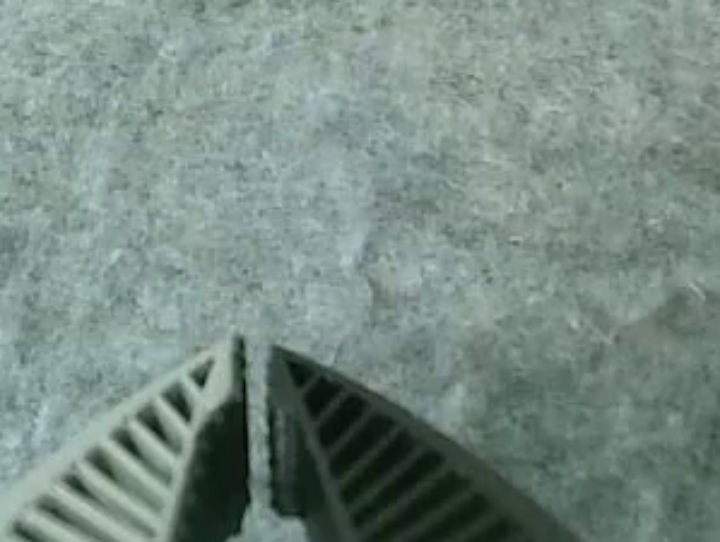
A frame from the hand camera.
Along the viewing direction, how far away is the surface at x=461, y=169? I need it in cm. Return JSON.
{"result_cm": 20.3}
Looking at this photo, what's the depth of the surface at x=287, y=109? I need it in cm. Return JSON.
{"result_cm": 20.7}
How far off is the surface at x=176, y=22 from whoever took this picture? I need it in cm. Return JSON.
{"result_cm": 21.5}
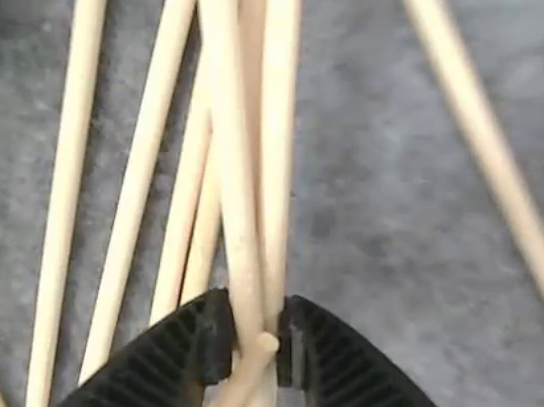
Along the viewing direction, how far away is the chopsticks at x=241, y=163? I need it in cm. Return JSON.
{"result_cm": 12.1}
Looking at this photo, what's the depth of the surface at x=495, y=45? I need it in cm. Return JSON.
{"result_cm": 12.7}
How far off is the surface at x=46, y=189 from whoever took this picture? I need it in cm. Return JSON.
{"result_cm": 14.1}
